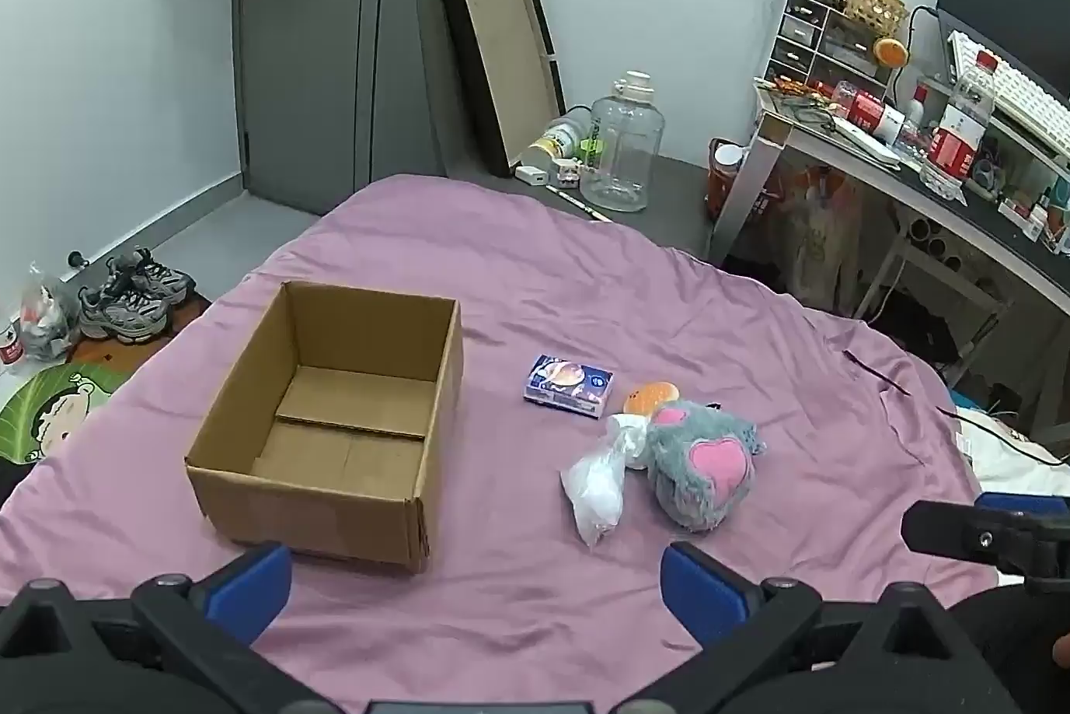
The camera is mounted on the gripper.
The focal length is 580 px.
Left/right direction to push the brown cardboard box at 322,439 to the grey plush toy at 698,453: right.
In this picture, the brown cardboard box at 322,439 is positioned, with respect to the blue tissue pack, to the left.
